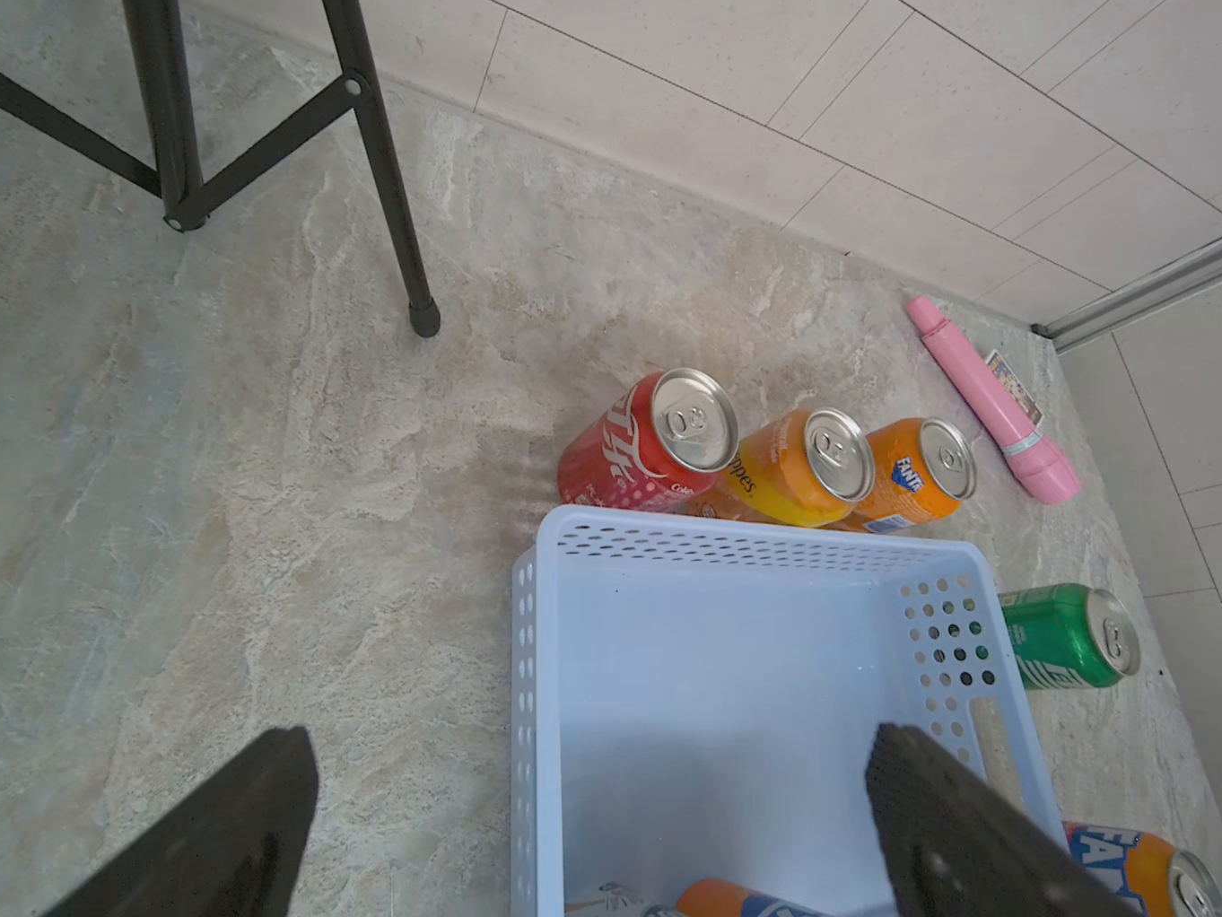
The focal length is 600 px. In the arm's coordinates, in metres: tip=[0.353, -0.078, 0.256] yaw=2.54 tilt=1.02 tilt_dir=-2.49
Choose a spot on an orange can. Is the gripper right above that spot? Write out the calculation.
Orange can: at (802, 470)
Going straight down, the gripper lands at: (368, 740)
Offset right in the image ≈ 0.193 m
Offset up in the image ≈ 0.120 m
Image right, in the arm's axes = (cos(yaw), sin(yaw)) = (cos(2.54), sin(2.54)) = (-0.824, 0.566)
Image up, in the arm's axes = (-sin(yaw), cos(yaw)) = (-0.566, -0.824)
Move = offset right * image right + offset up * image up = 0.193 * (-0.824, 0.566) + 0.120 * (-0.566, -0.824) = (-0.227, 0.010) m
Target = tip + move = (0.353, -0.078) + (-0.227, 0.010) = (0.126, -0.068) m
Distance to move = sqrt((-0.227)^2 + 0.010^2) = 0.227 m
Lined up (within 0.02 m)? 0.227 >= 0.02, so no
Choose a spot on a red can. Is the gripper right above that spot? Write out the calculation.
Red can: at (652, 455)
Going straight down, the gripper lands at: (368, 740)
Offset right in the image ≈ 0.100 m
Offset up in the image ≈ 0.115 m
Image right, in the arm's axes = (cos(yaw), sin(yaw)) = (cos(2.54), sin(2.54)) = (-0.824, 0.566)
Image up, in the arm's axes = (-sin(yaw), cos(yaw)) = (-0.566, -0.824)
Move = offset right * image right + offset up * image up = 0.100 * (-0.824, 0.566) + 0.115 * (-0.566, -0.824) = (-0.147, -0.038) m
Target = tip + move = (0.353, -0.078) + (-0.147, -0.038) = (0.206, -0.116) m
Distance to move = sqrt((-0.147)^2 + (-0.038)^2) = 0.152 m
Lined up (within 0.02 m)? 0.152 >= 0.02, so no
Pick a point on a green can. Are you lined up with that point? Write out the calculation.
Green can: at (1071, 627)
Going straight down, the gripper lands at: (368, 740)
Offset right in the image ≈ 0.413 m
Offset up in the image ≈ 0.056 m
Image right, in the arm's axes = (cos(yaw), sin(yaw)) = (cos(2.54), sin(2.54)) = (-0.824, 0.566)
Image up, in the arm's axes = (-sin(yaw), cos(yaw)) = (-0.566, -0.824)
Move = offset right * image right + offset up * image up = 0.413 * (-0.824, 0.566) + 0.056 * (-0.566, -0.824) = (-0.372, 0.188) m
Target = tip + move = (0.353, -0.078) + (-0.372, 0.188) = (-0.019, 0.110) m
Distance to move = sqrt((-0.372)^2 + 0.188^2) = 0.417 m
Lined up (within 0.02 m)? 0.417 >= 0.02, so no
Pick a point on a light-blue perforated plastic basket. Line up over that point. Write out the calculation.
Light-blue perforated plastic basket: at (719, 650)
Going straight down, the gripper lands at: (368, 740)
Offset right in the image ≈ 0.207 m
Offset up in the image ≈ 0.045 m
Image right, in the arm's axes = (cos(yaw), sin(yaw)) = (cos(2.54), sin(2.54)) = (-0.824, 0.566)
Image up, in the arm's axes = (-sin(yaw), cos(yaw)) = (-0.566, -0.824)
Move = offset right * image right + offset up * image up = 0.207 * (-0.824, 0.566) + 0.045 * (-0.566, -0.824) = (-0.196, 0.080) m
Target = tip + move = (0.353, -0.078) + (-0.196, 0.080) = (0.157, 0.002) m
Distance to move = sqrt((-0.196)^2 + 0.080^2) = 0.212 m
Lined up before the move (within 0.02 m)? 0.212 >= 0.02, so no
